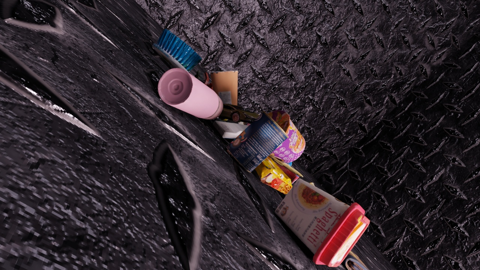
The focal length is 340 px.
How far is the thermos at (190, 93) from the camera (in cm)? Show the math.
Edges: (159, 79), (222, 110)
Real size across the line of sight ≈ 13.6 cm
Size in pixels = √((222 − 159)² + (110 − 79)²) = 70 px
Depth = focal length × real size ÷ size in pixels = 340 × 13.6 ÷ 70 = 66.1 cm
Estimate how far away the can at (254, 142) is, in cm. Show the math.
Edges: (237, 161), (276, 123)
Real size across the line of sight ≈ 11.4 cm
Size in pixels = √((276 − 237)² + (161 − 123)²) = 54 px
Depth = focal length × real size ÷ size in pixels = 340 × 11.4 ÷ 54 = 71.8 cm
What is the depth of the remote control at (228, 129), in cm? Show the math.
Edges: (212, 122), (248, 126)
Real size across the line of sight ≈ 8.7 cm
Size in pixels = √((248 − 212)² + (126 − 122)²) = 36 px
Depth = focal length × real size ÷ size in pixels = 340 × 8.7 ÷ 36 = 82.2 cm
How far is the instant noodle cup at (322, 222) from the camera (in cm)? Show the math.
Edges: (285, 195), (354, 245)
Real size across the line of sight ≈ 14.7 cm
Size in pixels = √((354 − 285)² + (245 − 195)²) = 85 px
Depth = focal length × real size ÷ size in pixels = 340 × 14.7 ÷ 85 = 58.8 cm
